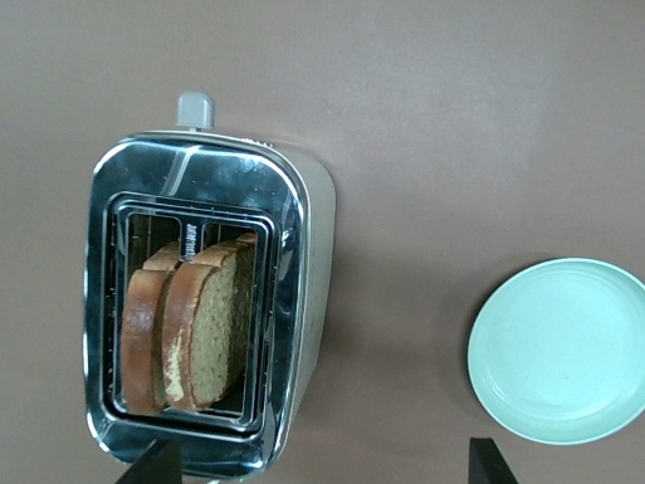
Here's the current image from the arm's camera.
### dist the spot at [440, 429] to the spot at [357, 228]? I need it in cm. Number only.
24.0

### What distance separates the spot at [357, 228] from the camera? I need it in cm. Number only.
49.7

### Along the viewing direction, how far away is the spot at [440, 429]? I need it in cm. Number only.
51.8

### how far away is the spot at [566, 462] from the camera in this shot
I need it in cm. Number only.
50.5

